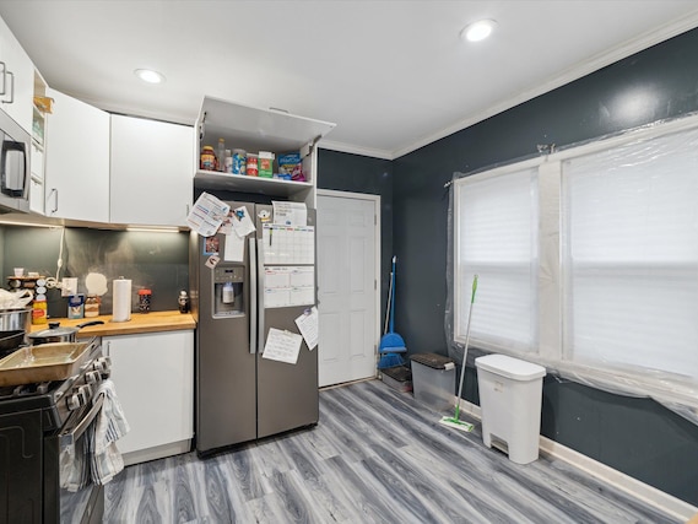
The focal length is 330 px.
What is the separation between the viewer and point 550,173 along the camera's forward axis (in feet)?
7.48

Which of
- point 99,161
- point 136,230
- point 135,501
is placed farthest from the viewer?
point 136,230

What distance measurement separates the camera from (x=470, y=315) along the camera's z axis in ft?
8.95

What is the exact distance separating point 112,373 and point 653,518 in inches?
119

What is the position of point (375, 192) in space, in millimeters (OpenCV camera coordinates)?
(291, -777, 3698)

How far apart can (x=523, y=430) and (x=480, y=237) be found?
4.66 ft

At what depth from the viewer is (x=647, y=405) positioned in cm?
189

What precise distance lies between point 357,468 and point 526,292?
1682 millimetres

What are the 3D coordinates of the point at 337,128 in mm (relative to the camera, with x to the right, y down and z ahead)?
(-108, -1227, 3037)

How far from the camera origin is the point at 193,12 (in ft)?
5.21

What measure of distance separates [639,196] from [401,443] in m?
2.13

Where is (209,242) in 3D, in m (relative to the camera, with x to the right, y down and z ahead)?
(-0.94, -0.13, 2.17)

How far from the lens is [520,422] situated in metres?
2.16

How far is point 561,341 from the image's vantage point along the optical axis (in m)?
2.24

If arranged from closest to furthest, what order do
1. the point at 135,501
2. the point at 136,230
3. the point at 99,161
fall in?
the point at 135,501 → the point at 99,161 → the point at 136,230

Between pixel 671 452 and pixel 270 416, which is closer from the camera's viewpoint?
pixel 671 452

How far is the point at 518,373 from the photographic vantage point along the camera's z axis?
2.15 m

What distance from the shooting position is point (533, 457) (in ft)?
7.23

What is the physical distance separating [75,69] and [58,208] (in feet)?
2.90

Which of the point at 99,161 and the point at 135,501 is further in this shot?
the point at 99,161

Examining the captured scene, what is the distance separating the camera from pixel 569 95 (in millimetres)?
2228

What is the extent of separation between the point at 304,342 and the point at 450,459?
1.25 m

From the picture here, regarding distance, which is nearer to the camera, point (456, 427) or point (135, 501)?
point (135, 501)
